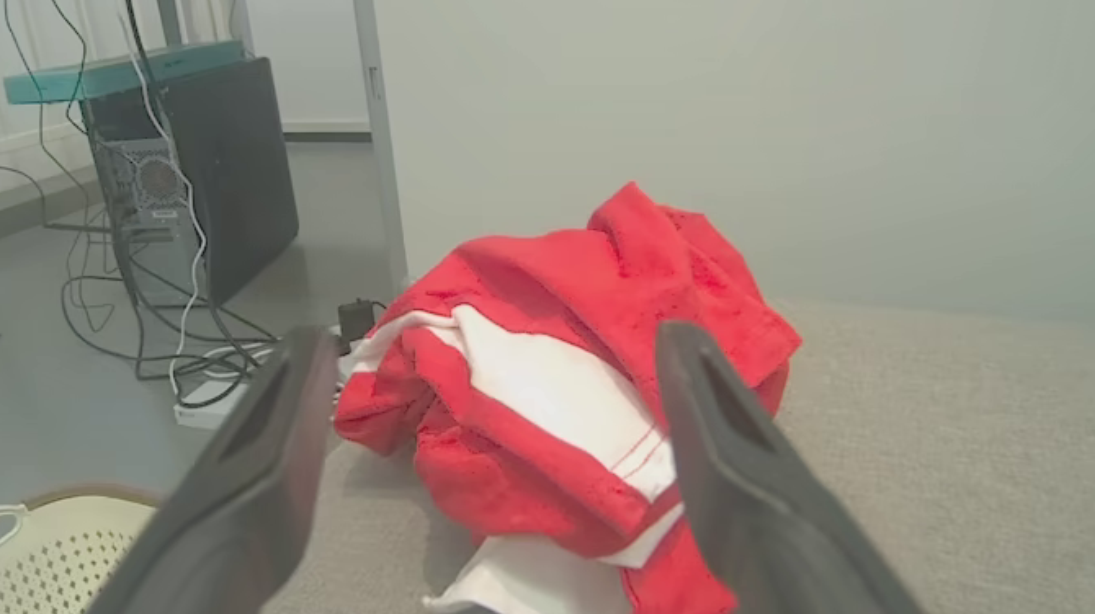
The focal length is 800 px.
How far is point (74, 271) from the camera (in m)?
1.67
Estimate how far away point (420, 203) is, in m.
0.90
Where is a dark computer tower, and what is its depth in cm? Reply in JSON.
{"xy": [227, 154], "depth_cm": 144.0}
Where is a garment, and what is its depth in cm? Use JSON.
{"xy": [497, 371], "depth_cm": 28.2}
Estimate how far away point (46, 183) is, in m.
1.99
